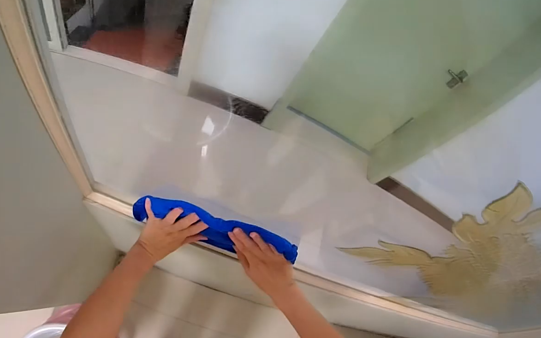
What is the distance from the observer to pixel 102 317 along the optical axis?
280mm

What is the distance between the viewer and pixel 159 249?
0.451 metres

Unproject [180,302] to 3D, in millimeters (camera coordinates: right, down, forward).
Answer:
(-406, 619, 1174)

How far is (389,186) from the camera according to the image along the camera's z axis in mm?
1796

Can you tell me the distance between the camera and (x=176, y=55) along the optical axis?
1407 mm

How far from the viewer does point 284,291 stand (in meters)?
0.432

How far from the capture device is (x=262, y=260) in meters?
0.444

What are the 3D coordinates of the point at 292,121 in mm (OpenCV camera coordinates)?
(134, -276, 1641)

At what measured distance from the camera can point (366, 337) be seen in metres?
1.475

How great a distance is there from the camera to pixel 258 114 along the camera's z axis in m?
1.580

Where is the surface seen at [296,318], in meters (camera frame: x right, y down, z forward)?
(0.049, 0.231, 0.403)

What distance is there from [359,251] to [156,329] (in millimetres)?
1102

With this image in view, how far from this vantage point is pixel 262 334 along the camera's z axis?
124.6cm
